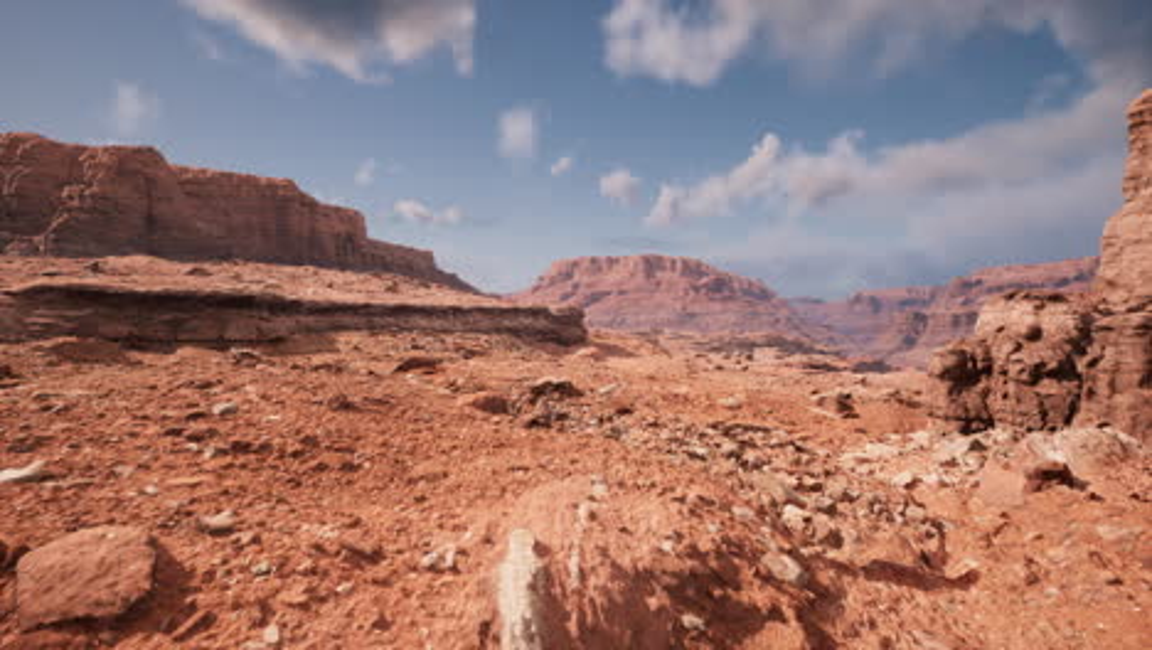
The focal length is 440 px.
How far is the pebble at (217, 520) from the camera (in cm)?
321.3
